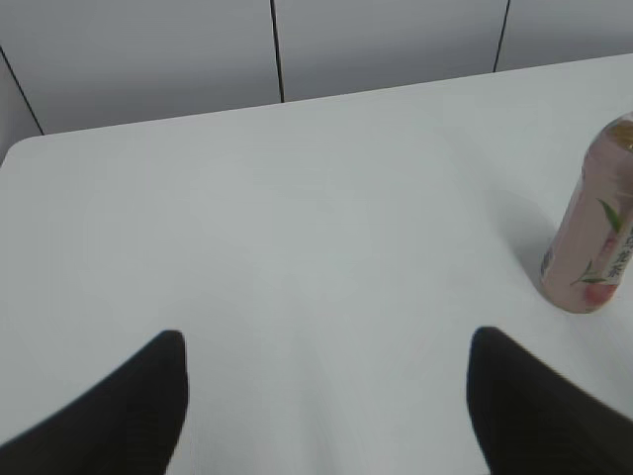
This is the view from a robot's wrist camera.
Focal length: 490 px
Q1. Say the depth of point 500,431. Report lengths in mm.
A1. 96

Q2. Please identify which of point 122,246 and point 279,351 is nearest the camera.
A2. point 279,351

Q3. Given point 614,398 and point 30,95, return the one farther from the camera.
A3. point 30,95

